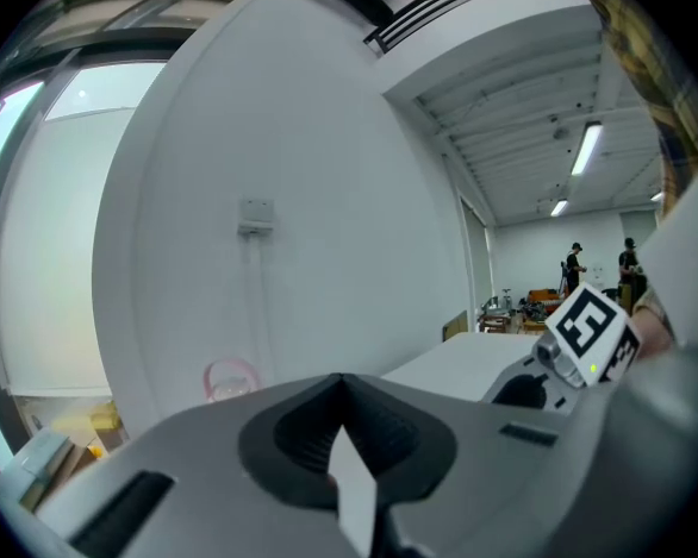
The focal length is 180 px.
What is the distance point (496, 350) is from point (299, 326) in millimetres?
690

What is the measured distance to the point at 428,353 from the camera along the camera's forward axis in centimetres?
64.2

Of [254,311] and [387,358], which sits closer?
[254,311]

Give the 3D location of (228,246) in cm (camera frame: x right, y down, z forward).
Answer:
(-28.0, -7.8, 36.8)

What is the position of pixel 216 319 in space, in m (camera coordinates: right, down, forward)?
(-0.291, 0.087, 0.333)

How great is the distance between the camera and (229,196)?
1.223 ft

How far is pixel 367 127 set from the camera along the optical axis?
0.784 metres

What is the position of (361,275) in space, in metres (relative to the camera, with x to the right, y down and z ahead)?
(0.044, -0.013, 0.634)

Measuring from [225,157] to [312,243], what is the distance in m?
0.339

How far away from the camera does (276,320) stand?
0.426 meters

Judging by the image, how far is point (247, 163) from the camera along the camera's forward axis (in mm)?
403

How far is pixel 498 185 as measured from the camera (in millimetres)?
2476

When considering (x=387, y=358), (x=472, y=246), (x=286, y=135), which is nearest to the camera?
(x=286, y=135)

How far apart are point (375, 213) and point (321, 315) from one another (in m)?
0.480

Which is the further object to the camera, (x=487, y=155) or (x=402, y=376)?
(x=487, y=155)

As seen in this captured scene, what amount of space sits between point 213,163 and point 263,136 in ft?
0.610

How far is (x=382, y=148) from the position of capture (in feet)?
2.774

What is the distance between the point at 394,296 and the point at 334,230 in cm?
38.4

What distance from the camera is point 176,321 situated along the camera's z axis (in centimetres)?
27.7

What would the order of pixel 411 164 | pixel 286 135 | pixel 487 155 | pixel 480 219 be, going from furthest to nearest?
pixel 480 219
pixel 487 155
pixel 411 164
pixel 286 135

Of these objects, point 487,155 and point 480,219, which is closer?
point 487,155

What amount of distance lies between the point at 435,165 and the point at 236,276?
1.784m

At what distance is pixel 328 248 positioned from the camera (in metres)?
0.553
